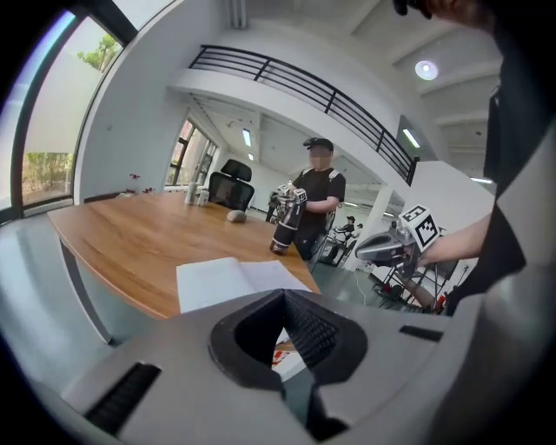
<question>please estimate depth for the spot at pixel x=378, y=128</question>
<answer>2.30 metres</answer>
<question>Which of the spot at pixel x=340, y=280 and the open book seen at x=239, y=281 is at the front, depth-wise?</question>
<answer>The open book seen at x=239, y=281</answer>
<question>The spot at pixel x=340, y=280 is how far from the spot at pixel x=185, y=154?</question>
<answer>5.81 metres</answer>
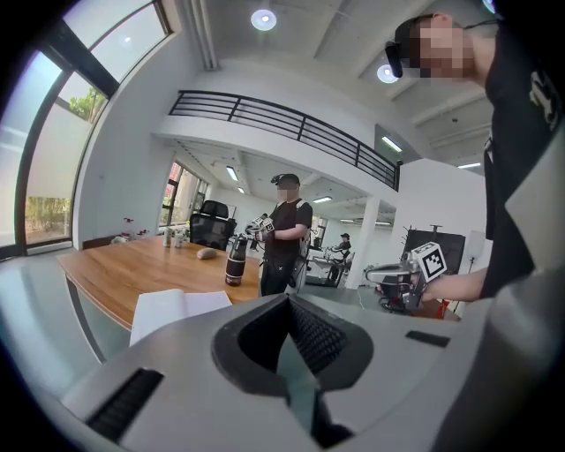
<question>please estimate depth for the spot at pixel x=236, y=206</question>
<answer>5.89 metres</answer>
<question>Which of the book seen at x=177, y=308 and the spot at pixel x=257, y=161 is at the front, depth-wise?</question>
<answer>The book seen at x=177, y=308</answer>
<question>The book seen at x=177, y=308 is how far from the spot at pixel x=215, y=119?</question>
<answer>3.10 metres</answer>
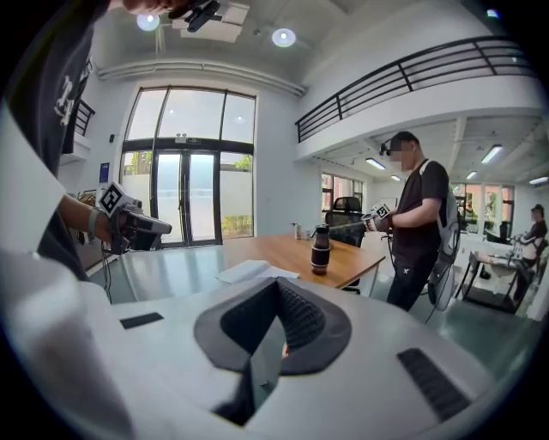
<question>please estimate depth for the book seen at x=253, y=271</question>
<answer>0.63 metres</answer>
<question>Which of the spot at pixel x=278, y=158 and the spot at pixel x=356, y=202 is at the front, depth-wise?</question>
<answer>The spot at pixel x=356, y=202</answer>
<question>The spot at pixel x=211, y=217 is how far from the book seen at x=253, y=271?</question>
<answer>3.03 metres</answer>
